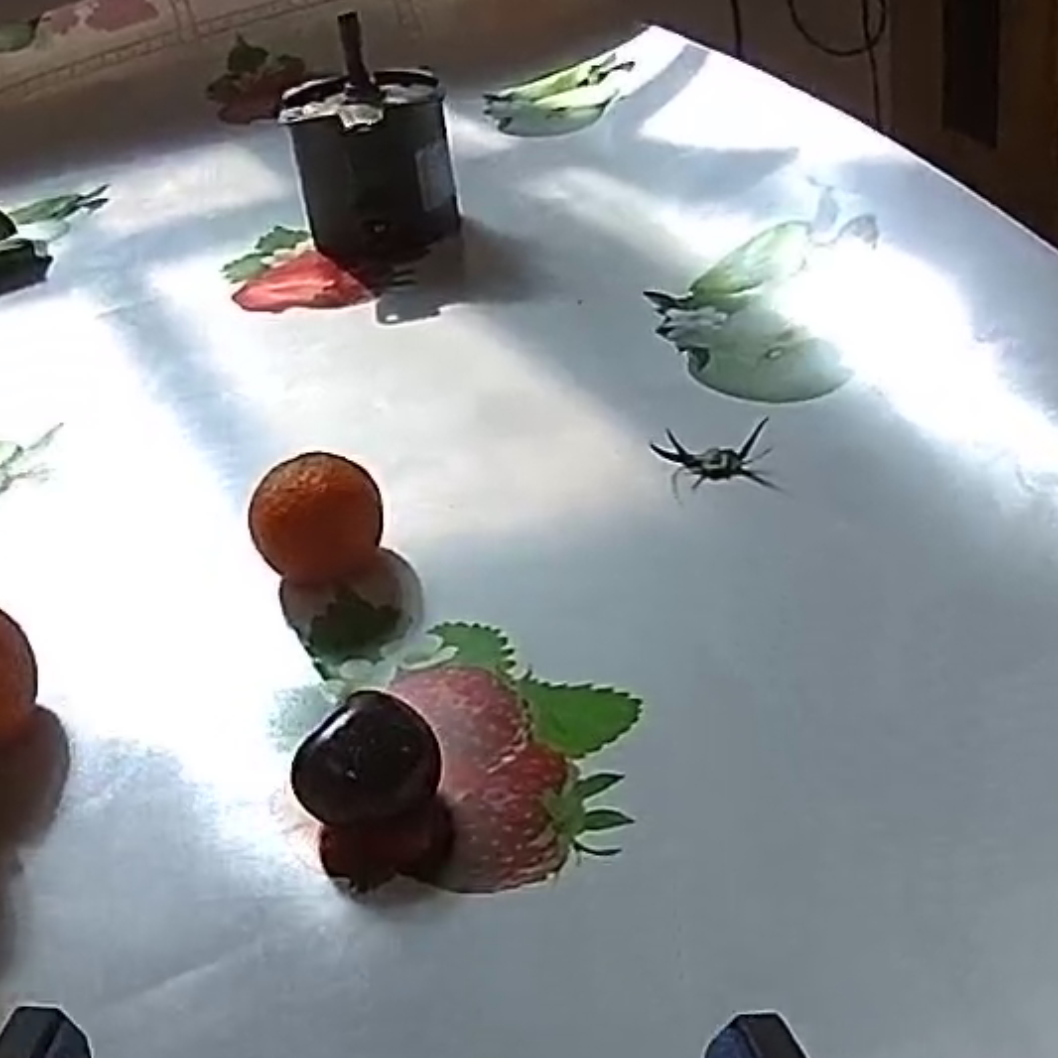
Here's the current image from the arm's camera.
Hey, how wide's the dark cherry at 370,761?

2.7 centimetres.

Does the tangerine at 314,519 fit in 1.6 centimetres of space side to side? Reply YES or NO.

NO.

Which sits closer to the camera, the dark cherry at 370,761 or the tangerine at 314,519, in this frame?

The dark cherry.

